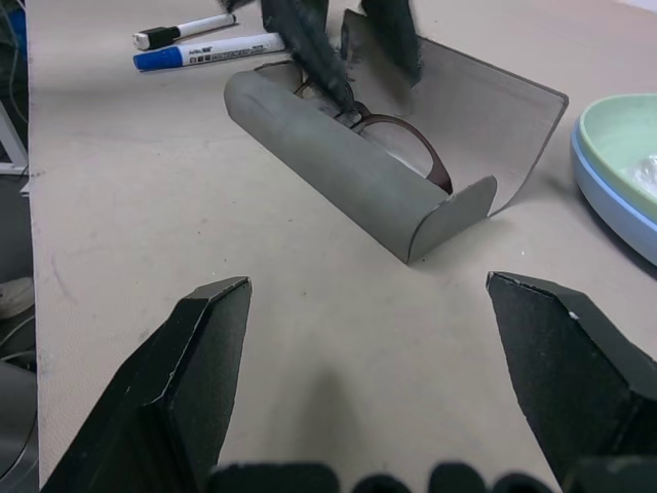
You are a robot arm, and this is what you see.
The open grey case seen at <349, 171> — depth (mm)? ~179 mm
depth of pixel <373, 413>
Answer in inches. ~4.8 in
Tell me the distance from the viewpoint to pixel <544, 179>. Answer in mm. ~223 mm
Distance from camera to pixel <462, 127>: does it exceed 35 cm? No
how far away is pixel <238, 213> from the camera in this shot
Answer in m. ~0.187 m
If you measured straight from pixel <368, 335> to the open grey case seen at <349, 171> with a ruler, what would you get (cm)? ~7.4 cm
